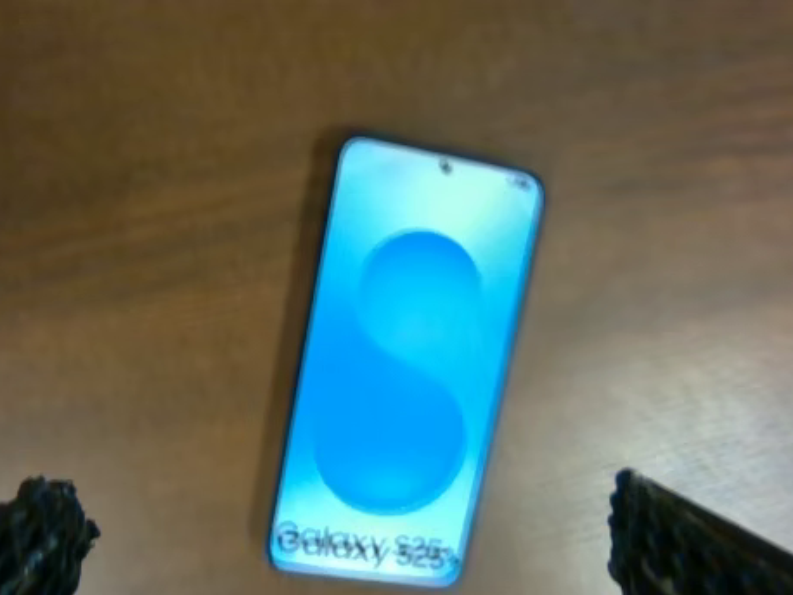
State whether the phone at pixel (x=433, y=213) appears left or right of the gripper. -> right
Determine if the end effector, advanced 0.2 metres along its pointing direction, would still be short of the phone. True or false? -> false
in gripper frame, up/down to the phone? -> 0.016 metres up
